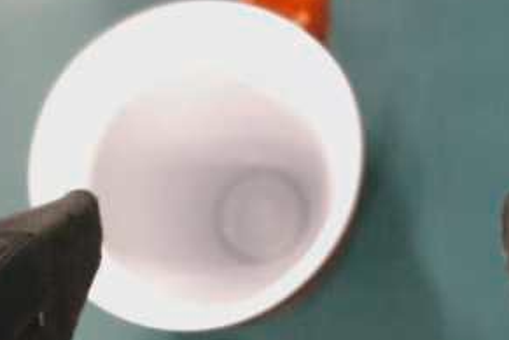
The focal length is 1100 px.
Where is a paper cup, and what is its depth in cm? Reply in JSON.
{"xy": [200, 163], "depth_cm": 31.8}
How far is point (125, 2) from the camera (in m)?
0.351
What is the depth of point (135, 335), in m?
0.339
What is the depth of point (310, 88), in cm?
27.6
